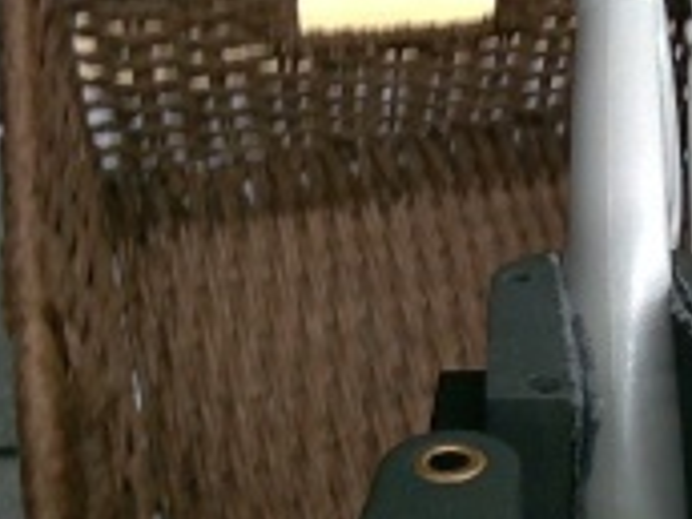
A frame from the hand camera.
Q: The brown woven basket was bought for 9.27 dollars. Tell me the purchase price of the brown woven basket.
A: 9.27 dollars
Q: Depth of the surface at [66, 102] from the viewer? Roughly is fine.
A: Approximately 0.31 m.
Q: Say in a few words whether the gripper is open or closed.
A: Can't tell from this view
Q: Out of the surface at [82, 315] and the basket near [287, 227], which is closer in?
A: Should be the surface at [82, 315].
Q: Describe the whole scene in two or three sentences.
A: A brown woven basket fills most of the view, seen from above, with light showing through the open weave near the top. A shiny silver cylindrical part runs down the right side, next to dark grey-green mechanical parts, one of which has a brass-coloured ring around a hole. A pale yellow patch is visible at the top edge, and the image is somewhat blurry.
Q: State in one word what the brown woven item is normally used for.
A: Storage
